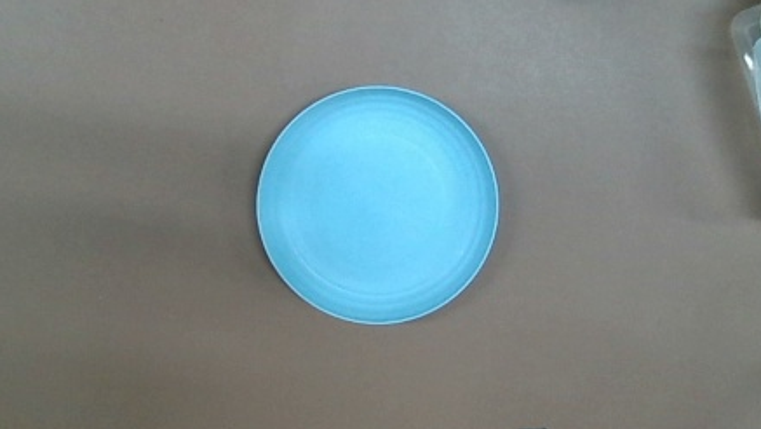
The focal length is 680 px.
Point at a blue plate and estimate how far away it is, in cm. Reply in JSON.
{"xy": [378, 199], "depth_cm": 57.2}
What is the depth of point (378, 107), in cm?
55.8
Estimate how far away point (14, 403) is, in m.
0.612
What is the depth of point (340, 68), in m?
0.557
